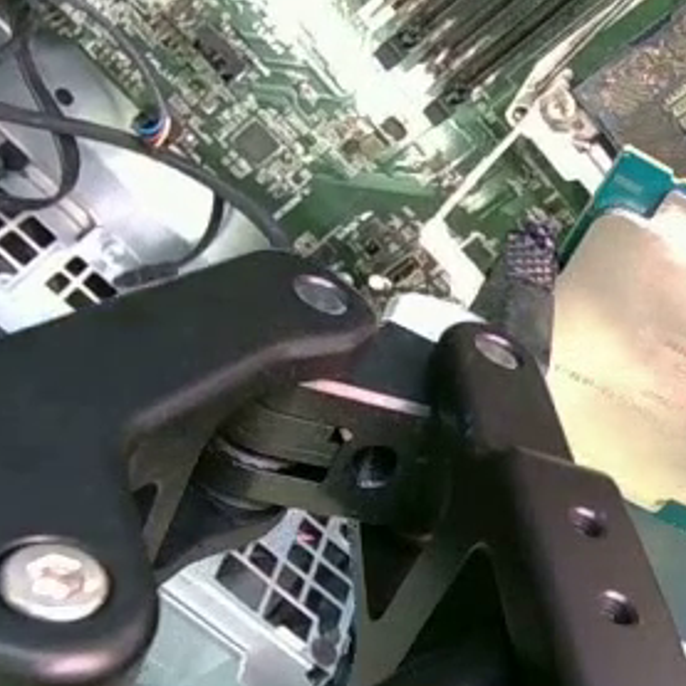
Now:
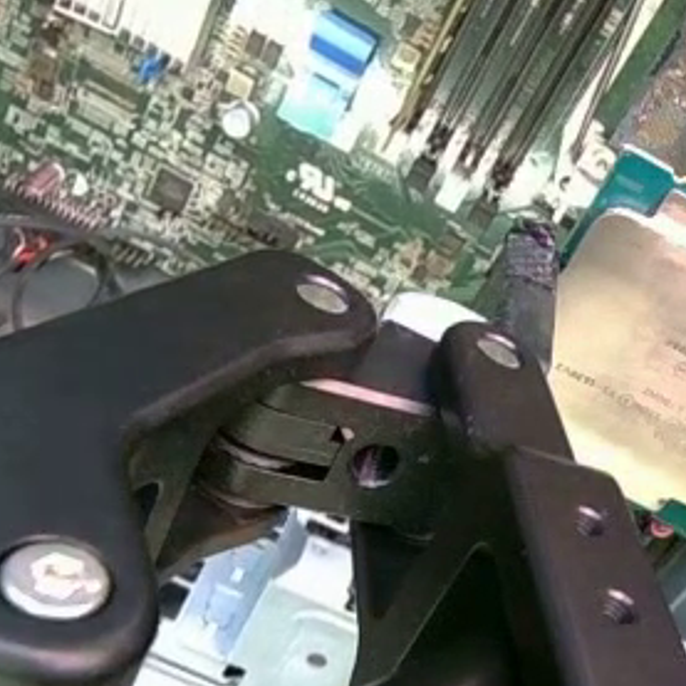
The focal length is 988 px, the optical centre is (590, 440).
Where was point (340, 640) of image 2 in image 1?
hidden
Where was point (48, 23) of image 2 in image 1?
out of view
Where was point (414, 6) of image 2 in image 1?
out of view
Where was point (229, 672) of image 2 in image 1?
hidden
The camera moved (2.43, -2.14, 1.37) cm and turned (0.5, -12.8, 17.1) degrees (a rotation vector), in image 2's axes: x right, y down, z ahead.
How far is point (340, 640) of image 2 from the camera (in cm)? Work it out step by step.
In image 1: hidden, so can't triangulate
Estimated depth ≈ 29.4 cm
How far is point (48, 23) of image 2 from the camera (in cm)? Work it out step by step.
In image 1: out of view, so can't triangulate
Estimated depth ≈ 27.1 cm
